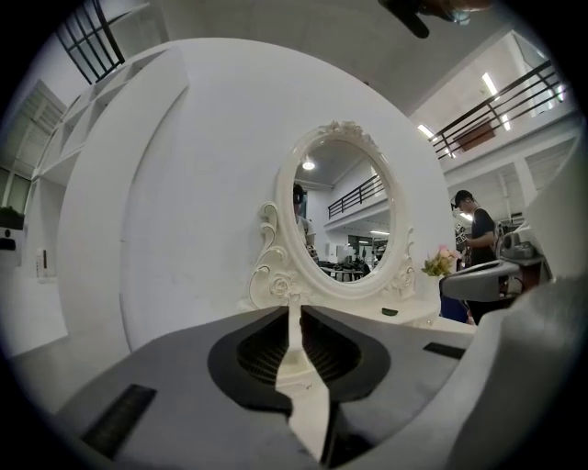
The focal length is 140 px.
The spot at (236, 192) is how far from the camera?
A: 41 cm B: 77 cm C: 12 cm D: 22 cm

A

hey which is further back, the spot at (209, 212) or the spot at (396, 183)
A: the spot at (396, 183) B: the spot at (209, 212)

A

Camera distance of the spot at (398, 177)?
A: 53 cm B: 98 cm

A

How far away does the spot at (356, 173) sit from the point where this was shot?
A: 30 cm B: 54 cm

B

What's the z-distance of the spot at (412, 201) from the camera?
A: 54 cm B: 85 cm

A

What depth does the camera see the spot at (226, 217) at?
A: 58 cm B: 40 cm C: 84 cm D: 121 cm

B

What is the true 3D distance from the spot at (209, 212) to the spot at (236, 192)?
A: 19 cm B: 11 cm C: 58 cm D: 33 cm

B

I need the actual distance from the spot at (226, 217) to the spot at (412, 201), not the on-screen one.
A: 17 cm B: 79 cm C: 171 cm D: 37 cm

B

